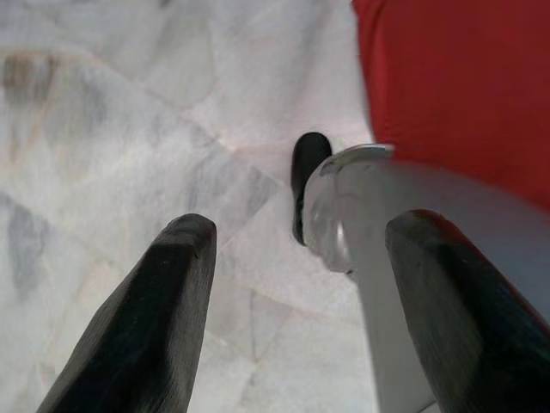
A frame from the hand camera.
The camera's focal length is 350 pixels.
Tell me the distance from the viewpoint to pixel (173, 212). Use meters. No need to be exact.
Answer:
0.63 m
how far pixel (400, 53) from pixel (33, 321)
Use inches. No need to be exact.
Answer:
32 in
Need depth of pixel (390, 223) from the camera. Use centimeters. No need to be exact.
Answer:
10 cm
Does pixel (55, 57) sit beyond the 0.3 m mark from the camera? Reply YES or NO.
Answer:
YES
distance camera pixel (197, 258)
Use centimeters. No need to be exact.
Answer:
8 cm
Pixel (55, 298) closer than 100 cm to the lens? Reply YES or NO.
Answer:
YES
